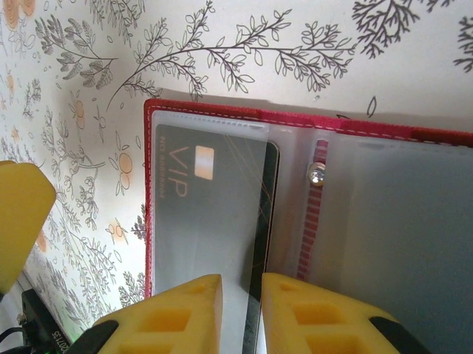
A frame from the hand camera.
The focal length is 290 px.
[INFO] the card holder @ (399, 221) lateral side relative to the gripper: right
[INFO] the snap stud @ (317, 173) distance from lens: 8.1 centimeters
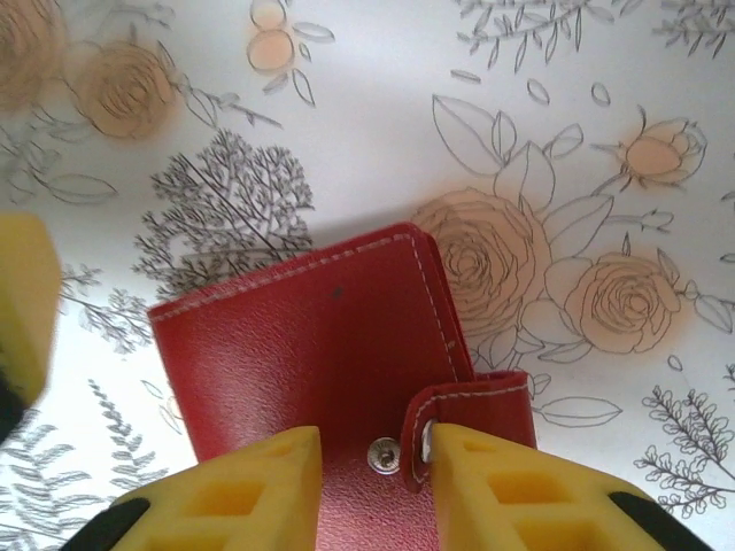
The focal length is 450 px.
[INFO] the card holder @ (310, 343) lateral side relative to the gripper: left
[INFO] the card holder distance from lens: 9.9 centimeters
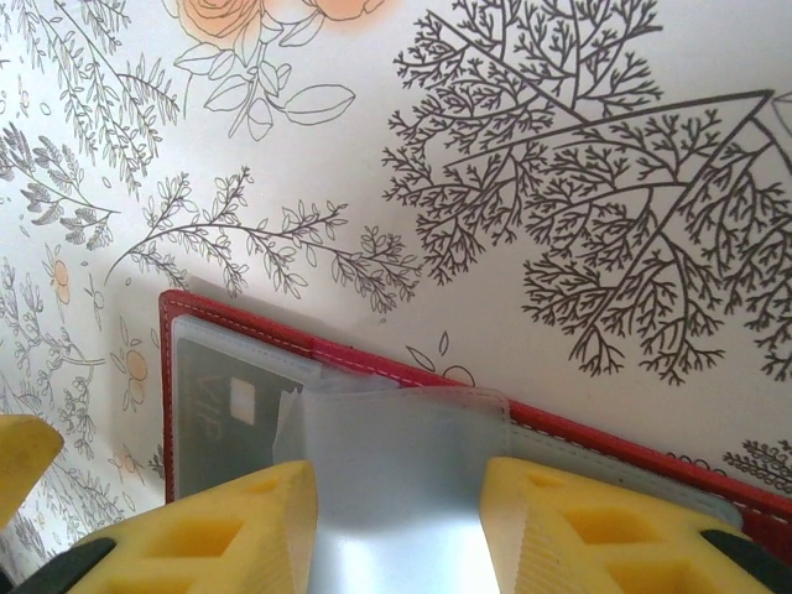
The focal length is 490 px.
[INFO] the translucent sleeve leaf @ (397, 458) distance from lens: 9.7 centimeters
